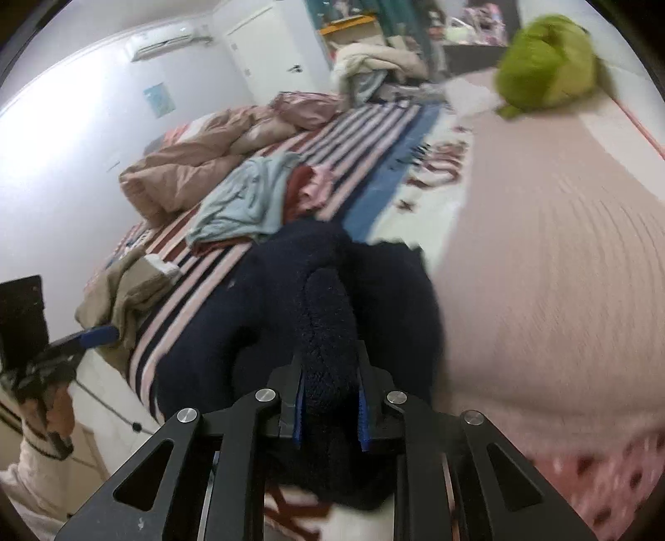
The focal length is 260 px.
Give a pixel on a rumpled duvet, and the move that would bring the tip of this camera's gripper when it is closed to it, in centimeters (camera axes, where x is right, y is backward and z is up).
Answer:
(200, 167), offset (-47.9, -67.9, 47.2)

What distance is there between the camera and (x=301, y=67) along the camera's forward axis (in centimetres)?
229.5

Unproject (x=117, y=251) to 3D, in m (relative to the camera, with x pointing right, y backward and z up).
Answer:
(-0.963, -0.877, 0.141)

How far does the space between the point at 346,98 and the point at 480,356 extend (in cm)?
182.5

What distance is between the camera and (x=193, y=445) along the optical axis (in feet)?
0.177

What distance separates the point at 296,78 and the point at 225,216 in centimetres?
313.2

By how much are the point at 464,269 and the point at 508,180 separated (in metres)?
0.140

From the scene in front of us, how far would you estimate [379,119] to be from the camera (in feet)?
2.646

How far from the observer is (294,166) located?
1.516ft

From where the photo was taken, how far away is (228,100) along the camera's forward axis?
2520 millimetres

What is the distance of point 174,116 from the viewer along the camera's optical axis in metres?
2.003

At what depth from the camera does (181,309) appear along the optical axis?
15.61 inches

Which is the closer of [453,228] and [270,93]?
[453,228]

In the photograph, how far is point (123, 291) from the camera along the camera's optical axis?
15.01 inches

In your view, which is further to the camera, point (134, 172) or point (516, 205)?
point (134, 172)

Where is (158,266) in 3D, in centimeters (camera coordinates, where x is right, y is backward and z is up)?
(-36.0, -46.3, 3.6)

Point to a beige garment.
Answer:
(125,291)

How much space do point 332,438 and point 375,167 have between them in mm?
531
